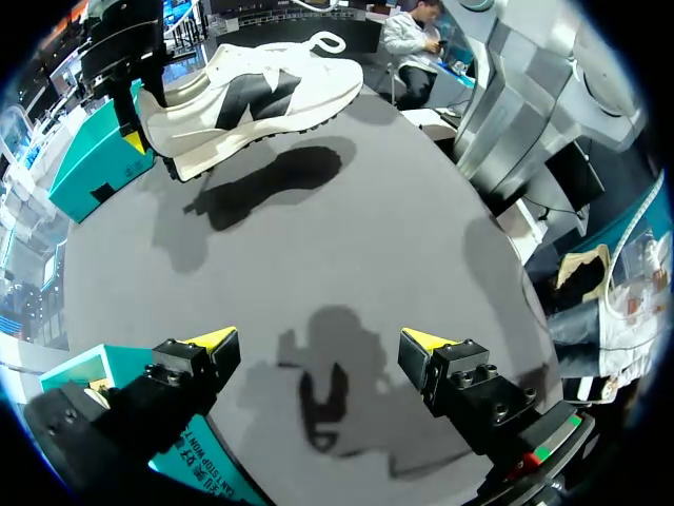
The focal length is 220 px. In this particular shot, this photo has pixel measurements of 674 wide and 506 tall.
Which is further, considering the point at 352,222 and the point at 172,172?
the point at 352,222

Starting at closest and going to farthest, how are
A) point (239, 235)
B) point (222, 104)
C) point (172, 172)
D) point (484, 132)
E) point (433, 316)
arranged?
point (222, 104) < point (172, 172) < point (433, 316) < point (239, 235) < point (484, 132)

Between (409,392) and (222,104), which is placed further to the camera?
(409,392)

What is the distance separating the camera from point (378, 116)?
45.4 centimetres

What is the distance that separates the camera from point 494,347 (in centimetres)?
26.9

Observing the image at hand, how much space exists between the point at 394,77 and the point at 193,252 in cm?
180.6

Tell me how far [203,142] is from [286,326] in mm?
242

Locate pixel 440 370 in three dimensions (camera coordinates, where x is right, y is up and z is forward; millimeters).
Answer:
(44, -47, 71)

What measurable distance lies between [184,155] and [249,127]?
7.9cm

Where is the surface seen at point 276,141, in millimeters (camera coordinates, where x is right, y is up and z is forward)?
(-104, 217, 397)

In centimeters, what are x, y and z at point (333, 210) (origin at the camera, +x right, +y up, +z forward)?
(0.7, 6.3, 34.3)

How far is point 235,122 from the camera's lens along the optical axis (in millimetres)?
193

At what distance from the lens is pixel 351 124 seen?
1.415 ft

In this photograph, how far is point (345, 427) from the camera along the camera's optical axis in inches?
8.81

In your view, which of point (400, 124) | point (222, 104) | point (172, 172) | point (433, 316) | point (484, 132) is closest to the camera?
point (222, 104)

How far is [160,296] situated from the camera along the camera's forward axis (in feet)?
0.884

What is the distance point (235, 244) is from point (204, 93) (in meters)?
0.215

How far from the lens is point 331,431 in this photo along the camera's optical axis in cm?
22.0

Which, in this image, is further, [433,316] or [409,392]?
[433,316]

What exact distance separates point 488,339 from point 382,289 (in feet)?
0.688

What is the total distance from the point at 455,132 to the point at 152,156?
45.61 inches

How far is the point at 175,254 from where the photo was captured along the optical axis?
0.974 feet

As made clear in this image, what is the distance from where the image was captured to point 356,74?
8.63 inches
